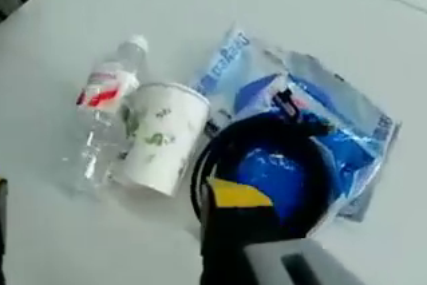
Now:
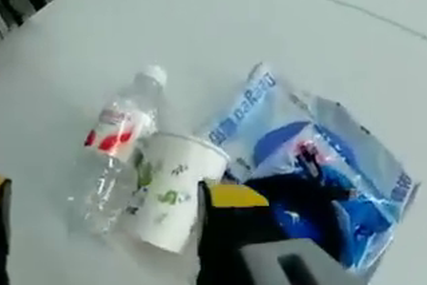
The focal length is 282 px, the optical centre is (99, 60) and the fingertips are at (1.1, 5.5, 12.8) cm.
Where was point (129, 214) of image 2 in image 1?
[119, 160]
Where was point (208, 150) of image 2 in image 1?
[187, 94]
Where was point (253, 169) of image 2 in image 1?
[233, 116]
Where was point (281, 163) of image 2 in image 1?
[259, 106]
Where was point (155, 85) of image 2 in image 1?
[138, 51]
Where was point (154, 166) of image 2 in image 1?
[140, 112]
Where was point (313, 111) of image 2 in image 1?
[288, 65]
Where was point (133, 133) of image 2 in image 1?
[119, 90]
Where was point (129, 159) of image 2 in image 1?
[117, 113]
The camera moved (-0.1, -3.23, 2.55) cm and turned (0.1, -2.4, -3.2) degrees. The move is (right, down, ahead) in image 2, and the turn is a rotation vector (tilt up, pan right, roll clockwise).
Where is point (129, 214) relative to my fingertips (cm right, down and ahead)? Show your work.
In image 1: (119, 160)
Lens distortion: too large to triangulate
Estimated depth ≈ 18.1 cm
Right of the camera ≈ 2.2 cm
Down from the camera ≈ 11.2 cm
From the fingertips = (right, down, depth) - fingertips = (2.2, 11.2, 18.1) - (1.1, 5.5, 12.8) = (1.1, 5.7, 5.3) cm
Is that point where the fingertips would close? no
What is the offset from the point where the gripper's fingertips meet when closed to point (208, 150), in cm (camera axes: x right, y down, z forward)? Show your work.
In image 1: (187, 94)
Lens distortion: too large to triangulate
Estimated depth ≈ 18.0 cm
Right of the camera ≈ 7.6 cm
Down from the camera ≈ 6.4 cm
From the fingertips = (right, down, depth) - fingertips = (7.6, 6.4, 18.0) - (1.1, 5.5, 12.8) = (6.5, 0.9, 5.2) cm
Is that point where the fingertips would close? no
